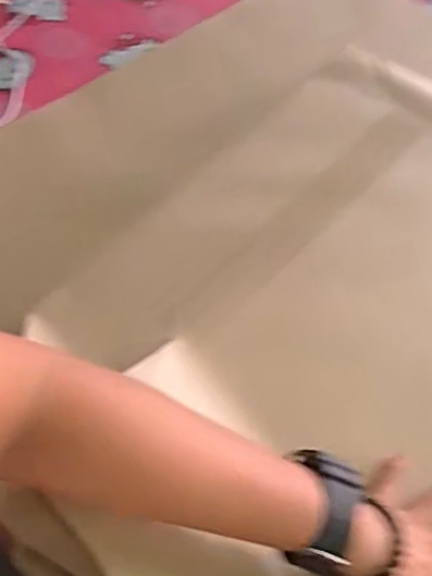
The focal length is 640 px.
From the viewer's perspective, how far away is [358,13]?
0.887 m

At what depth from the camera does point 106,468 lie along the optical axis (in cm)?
31.4

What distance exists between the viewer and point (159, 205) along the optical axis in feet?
2.103

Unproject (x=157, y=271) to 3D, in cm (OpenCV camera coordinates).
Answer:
(-5.6, -1.4, 58.3)

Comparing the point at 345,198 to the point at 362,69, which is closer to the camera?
the point at 345,198

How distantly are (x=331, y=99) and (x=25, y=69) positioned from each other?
0.378 meters

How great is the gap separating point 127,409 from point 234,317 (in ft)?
0.838

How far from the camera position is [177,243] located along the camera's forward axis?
1.978 ft

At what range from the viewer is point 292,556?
0.369 meters

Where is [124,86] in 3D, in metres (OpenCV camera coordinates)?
(-0.114, -0.245, 0.779)

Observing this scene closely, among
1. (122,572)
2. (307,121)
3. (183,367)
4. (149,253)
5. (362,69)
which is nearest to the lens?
(122,572)

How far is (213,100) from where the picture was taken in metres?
0.745

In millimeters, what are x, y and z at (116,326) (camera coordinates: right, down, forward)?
(-88, 34, 547)

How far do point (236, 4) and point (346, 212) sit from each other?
42.4 centimetres

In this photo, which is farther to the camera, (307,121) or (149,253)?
(307,121)

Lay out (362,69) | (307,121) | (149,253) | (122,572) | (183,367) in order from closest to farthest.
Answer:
1. (122,572)
2. (183,367)
3. (149,253)
4. (307,121)
5. (362,69)

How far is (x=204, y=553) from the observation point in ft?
1.271

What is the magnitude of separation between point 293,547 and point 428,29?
0.772 meters

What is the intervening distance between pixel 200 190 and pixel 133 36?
325 millimetres

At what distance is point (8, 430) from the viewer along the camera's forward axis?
286mm

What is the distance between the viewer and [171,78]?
31.11 inches

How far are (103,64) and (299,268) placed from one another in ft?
1.310

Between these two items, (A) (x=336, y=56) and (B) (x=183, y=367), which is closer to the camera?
(B) (x=183, y=367)
